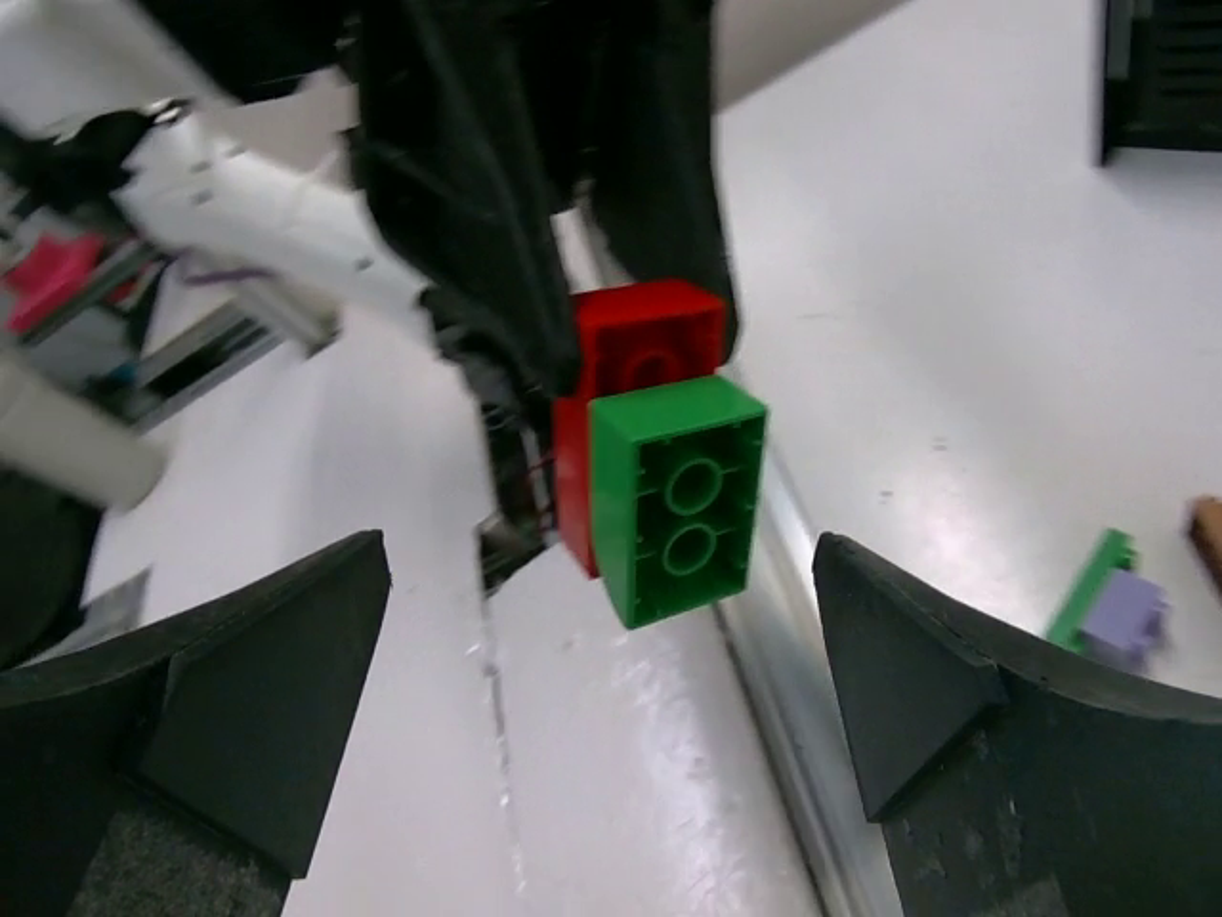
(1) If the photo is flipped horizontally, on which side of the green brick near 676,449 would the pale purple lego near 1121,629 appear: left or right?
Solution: left
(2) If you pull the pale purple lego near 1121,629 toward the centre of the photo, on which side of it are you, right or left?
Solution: left
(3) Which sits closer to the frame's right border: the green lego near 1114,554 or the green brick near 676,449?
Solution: the green lego
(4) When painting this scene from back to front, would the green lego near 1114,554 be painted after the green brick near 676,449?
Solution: no
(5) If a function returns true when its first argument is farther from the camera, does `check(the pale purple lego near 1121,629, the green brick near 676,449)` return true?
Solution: yes
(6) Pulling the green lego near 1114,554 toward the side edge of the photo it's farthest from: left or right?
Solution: left
